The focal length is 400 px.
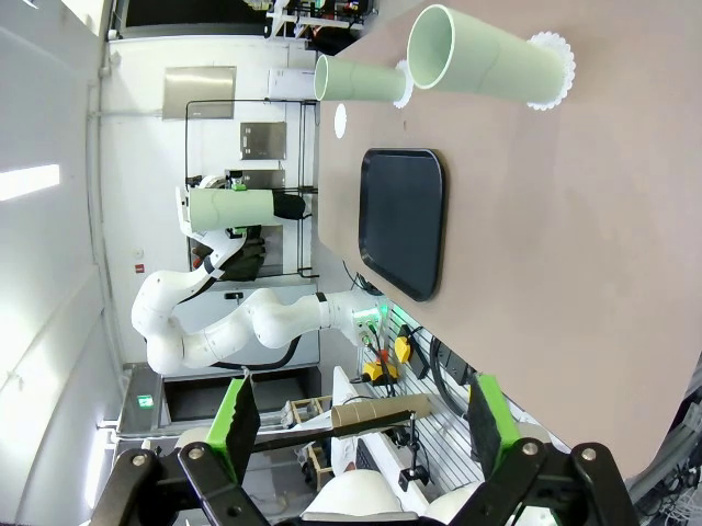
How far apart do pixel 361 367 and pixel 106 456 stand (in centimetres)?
337.2

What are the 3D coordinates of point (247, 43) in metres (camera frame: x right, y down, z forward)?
(-1.139, -2.504, 3.687)

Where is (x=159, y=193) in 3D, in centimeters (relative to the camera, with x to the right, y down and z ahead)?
(-210.5, -88.0, 391.7)

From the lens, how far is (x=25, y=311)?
2.020m

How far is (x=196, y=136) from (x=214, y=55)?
3.018ft

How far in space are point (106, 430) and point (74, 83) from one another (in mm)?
3384

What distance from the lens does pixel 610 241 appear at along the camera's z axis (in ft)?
1.095

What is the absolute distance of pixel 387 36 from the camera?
72.5 centimetres

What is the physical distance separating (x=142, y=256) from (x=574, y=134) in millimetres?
4551

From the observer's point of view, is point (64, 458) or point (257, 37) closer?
point (64, 458)

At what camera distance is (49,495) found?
5.926 feet

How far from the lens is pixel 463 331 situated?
587 mm

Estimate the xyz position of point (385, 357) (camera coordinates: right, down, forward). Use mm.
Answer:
(98, 248, 1151)

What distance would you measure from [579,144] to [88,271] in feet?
13.866

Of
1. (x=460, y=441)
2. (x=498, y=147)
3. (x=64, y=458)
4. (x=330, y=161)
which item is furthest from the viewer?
(x=64, y=458)

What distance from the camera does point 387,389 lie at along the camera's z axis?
3.752 ft

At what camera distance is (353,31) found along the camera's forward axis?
2.955m

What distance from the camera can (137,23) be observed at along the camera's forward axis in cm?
326.3

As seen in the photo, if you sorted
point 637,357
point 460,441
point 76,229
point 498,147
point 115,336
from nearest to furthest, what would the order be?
point 637,357 → point 498,147 → point 460,441 → point 76,229 → point 115,336

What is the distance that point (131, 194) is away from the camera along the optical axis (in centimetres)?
381.1

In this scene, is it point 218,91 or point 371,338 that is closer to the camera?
point 371,338

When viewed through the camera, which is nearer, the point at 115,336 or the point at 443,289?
the point at 443,289

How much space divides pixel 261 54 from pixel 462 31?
425.3cm
